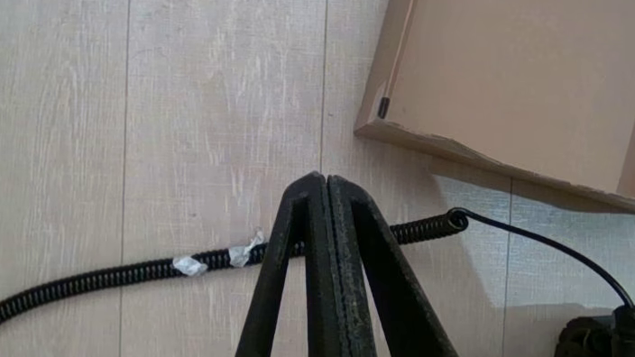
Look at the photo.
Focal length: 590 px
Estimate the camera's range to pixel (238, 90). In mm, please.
about 615 mm
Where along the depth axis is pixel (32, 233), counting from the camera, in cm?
about 58.7 cm
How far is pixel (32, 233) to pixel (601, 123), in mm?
about 610 mm
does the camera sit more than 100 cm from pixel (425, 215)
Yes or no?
no
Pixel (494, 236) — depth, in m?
about 0.634 m
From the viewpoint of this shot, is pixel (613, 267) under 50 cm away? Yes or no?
no
